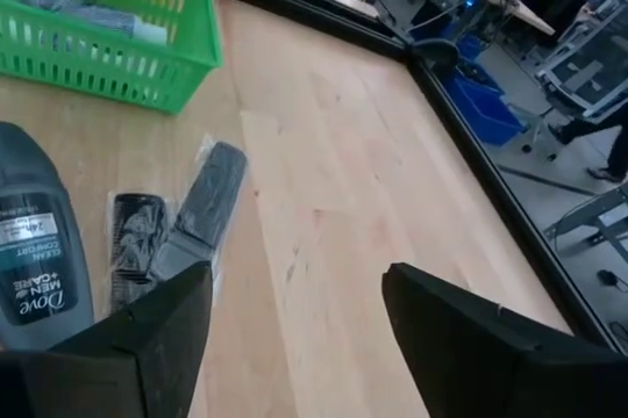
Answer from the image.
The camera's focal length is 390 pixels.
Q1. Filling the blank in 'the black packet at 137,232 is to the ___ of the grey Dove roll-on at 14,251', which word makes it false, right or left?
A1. Left

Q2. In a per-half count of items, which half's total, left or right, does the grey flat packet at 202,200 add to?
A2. Left

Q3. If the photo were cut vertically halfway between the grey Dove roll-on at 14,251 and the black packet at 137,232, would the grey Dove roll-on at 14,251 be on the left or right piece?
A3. Left

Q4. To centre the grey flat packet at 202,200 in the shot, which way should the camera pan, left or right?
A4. Left

